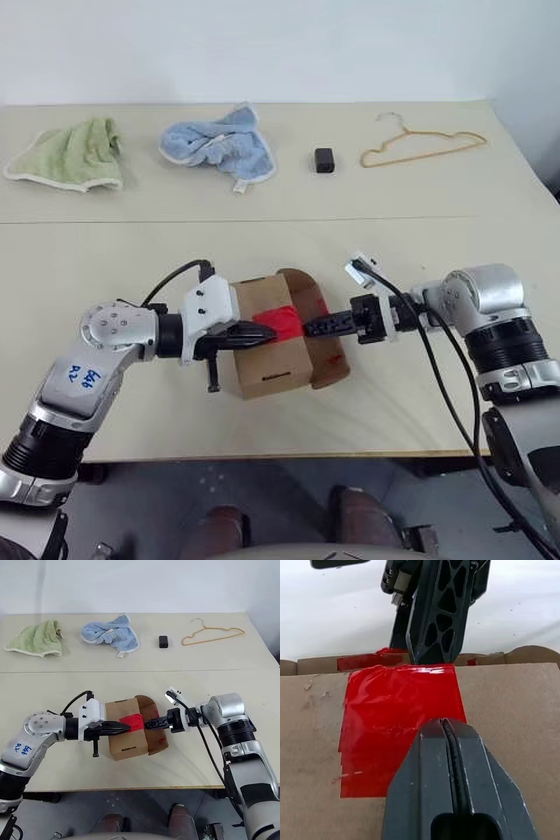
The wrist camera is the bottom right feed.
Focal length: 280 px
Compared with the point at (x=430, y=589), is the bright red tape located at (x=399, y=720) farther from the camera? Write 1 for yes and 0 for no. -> 0
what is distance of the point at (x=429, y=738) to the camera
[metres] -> From the viewpoint of this photo, the point at (x=429, y=738) is 0.073 m away.
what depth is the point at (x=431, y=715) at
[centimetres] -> The depth of the point at (x=431, y=715) is 10.5 cm.
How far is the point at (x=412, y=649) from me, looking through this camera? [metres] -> The z-distance from the camera to the point at (x=412, y=649) is 0.135 m.
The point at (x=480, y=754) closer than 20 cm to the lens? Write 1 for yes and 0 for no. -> 1
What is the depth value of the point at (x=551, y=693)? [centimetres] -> In this image, the depth of the point at (x=551, y=693) is roughly 11.7 cm.
